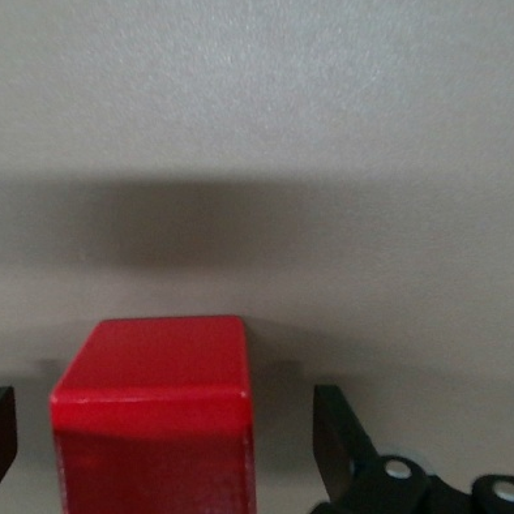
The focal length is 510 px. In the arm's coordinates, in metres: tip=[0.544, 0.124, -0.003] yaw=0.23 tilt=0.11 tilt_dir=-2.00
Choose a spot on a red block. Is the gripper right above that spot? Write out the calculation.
Red block: at (150, 403)
Spot straight below the gripper: (165, 397)
Gap right in the picture ≈ 0.004 m
Gap up in the picture ≈ 0.025 m
Picture right, in the arm's axes = (cos(yaw), sin(yaw)) = (cos(0.23), sin(0.23)) = (0.974, 0.228)
Picture up, in the arm's axes = (-sin(yaw), cos(yaw)) = (-0.228, 0.974)
Move = gap right * picture right + gap up * picture up = 0.004 * (0.974, 0.228) + 0.025 * (-0.228, 0.974) = (-0.002, 0.025) m
Goal = tip + move = (0.544, 0.124) + (-0.002, 0.025) = (0.542, 0.149) m
Distance to move = sqrt((-0.002)^2 + 0.025^2) = 0.025 m
Lined up (within 0.02 m)? 0.025 >= 0.02, so no
